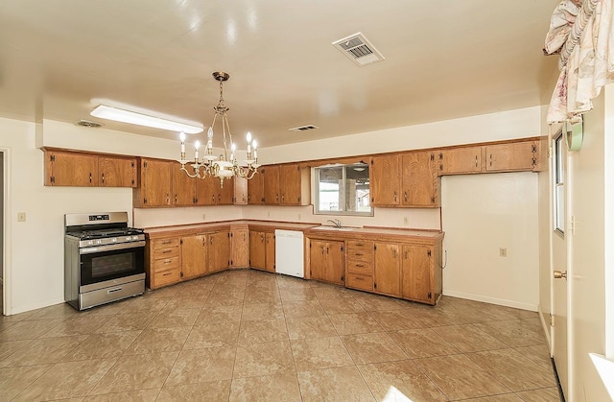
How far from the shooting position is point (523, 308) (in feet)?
11.7

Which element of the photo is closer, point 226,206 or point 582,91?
point 582,91

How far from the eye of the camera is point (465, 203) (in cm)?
397

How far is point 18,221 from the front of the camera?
3719mm

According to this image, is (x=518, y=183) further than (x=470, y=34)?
Yes

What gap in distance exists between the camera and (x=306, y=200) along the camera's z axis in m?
5.63

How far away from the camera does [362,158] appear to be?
186 inches

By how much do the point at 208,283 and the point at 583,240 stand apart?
489 centimetres

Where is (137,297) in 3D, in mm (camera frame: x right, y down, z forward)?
(-2652, 1518, 4168)

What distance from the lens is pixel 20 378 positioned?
230cm

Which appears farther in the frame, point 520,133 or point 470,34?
point 520,133

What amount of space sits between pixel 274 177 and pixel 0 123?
4.14m

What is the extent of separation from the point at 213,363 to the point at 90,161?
3704 millimetres

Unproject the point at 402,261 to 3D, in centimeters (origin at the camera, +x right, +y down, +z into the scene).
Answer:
(140, 88, 389)

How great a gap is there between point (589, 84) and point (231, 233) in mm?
5538

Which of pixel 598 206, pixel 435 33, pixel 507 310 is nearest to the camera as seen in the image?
pixel 598 206

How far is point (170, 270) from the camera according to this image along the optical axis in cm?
467

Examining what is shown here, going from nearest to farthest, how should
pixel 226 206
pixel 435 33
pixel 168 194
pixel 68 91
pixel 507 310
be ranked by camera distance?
pixel 435 33 → pixel 68 91 → pixel 507 310 → pixel 168 194 → pixel 226 206

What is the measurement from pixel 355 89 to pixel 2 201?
204 inches

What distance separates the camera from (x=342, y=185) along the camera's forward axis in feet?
17.6

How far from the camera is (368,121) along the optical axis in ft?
13.4

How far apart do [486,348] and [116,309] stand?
4604 mm

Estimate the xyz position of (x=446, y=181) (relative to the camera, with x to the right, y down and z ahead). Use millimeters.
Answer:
(2152, -296, 4102)
